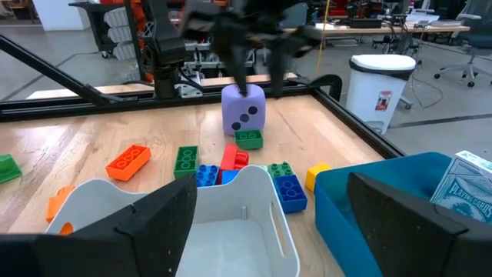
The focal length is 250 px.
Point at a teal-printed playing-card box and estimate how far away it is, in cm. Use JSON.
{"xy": [463, 191], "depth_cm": 26.5}
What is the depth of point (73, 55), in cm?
364.3
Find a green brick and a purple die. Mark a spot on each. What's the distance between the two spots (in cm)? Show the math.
Green brick: at (248, 138), depth ~ 44.1 cm
Purple die: at (243, 110), depth ~ 44.4 cm
Gap across the image ~ 5.2 cm
Depth gap = 44.4 - 44.1 = 0.3 cm
Distance = sqrt(gap across the image**2 + depth gap**2) = sqrt(5.2**2 + 0.3**2) = 5.2 cm
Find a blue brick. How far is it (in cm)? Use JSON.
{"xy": [293, 198], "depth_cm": 31.4}
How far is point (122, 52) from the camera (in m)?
2.411
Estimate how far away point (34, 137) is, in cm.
47.1
